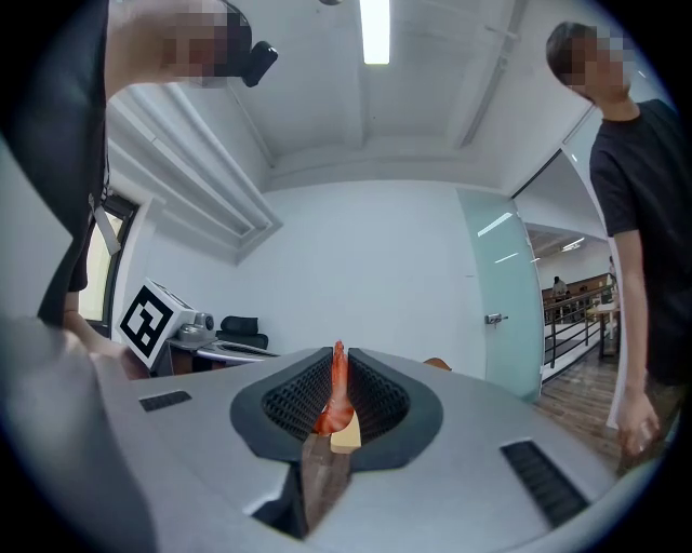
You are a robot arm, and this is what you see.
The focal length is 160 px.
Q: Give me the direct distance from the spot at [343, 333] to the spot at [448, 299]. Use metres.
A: 0.95 metres
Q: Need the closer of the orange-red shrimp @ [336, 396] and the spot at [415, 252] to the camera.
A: the orange-red shrimp @ [336, 396]
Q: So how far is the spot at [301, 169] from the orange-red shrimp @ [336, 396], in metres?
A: 2.41 metres
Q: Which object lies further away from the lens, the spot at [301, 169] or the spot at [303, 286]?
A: the spot at [301, 169]
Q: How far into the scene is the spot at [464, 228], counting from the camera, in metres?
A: 1.40 metres
